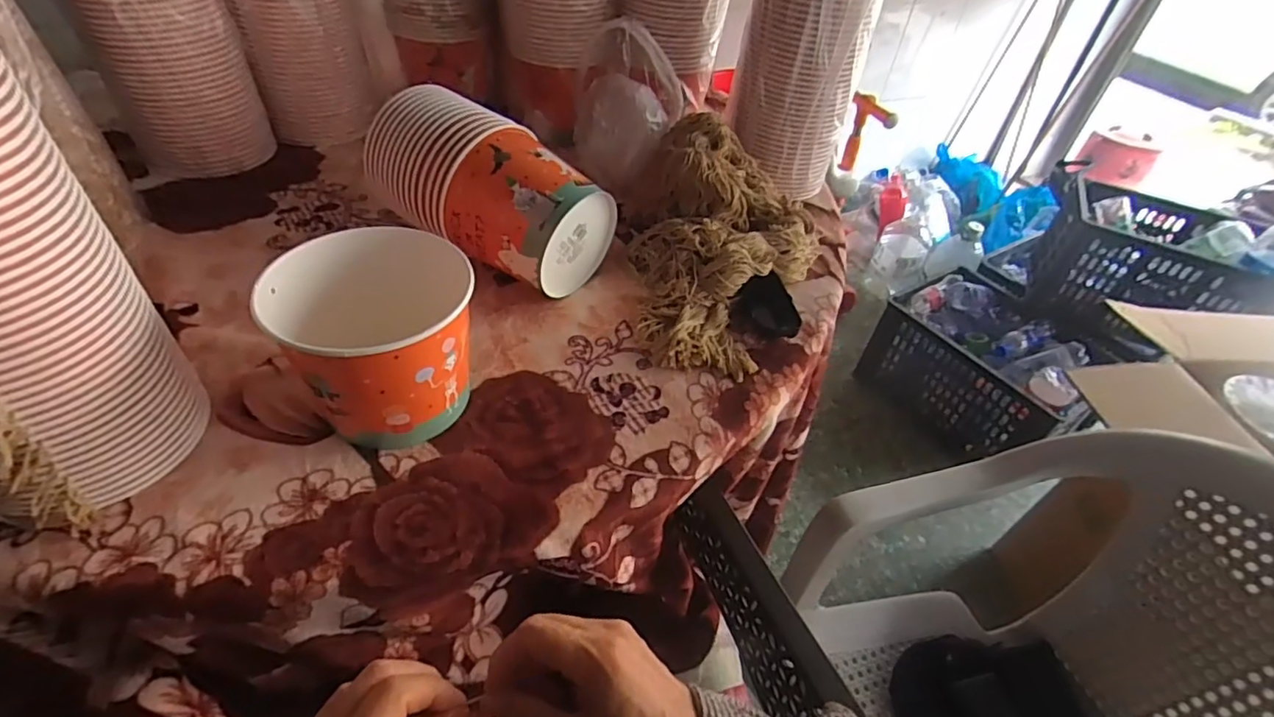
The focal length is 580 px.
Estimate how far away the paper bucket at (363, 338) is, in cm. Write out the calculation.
Edge pixels: (250, 311), (470, 311)
Actual size: about 19.4 cm
Size in pixels = 470 - 250 = 220 px
Distance from the camera = focal length * actual size / size in pixels = 580 * 19.4 / 220 = 51.1 cm
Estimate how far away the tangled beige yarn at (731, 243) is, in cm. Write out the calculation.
Edge pixels: (719, 117), (719, 372)
Actual size: about 30.9 cm
Size in pixels = 372 - 117 = 255 px
Distance from the camera = focal length * actual size / size in pixels = 580 * 30.9 / 255 = 70.3 cm
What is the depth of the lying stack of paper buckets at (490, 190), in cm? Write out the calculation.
Edge pixels: (372, 120), (606, 254)
Actual size: about 31.2 cm
Size in pixels = sqrt((606 - 372)^2 + (254 - 120)^2) = 270 px
Distance from the camera = focal length * actual size / size in pixels = 580 * 31.2 / 270 = 67.0 cm
